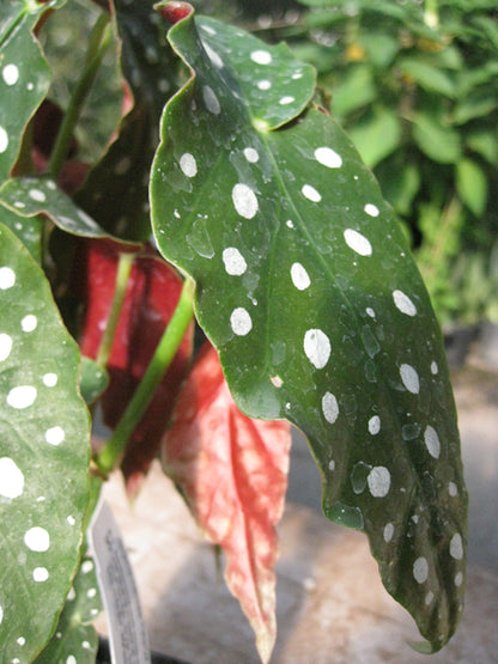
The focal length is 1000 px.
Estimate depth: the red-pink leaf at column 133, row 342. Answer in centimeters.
Approx. 32 centimeters.
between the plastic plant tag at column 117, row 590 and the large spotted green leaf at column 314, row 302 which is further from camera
The plastic plant tag.
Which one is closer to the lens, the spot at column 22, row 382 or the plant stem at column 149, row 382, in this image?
The spot at column 22, row 382.
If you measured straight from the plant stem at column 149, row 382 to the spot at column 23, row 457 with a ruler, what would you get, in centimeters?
Approx. 7 centimeters.
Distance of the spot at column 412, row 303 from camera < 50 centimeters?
Yes.
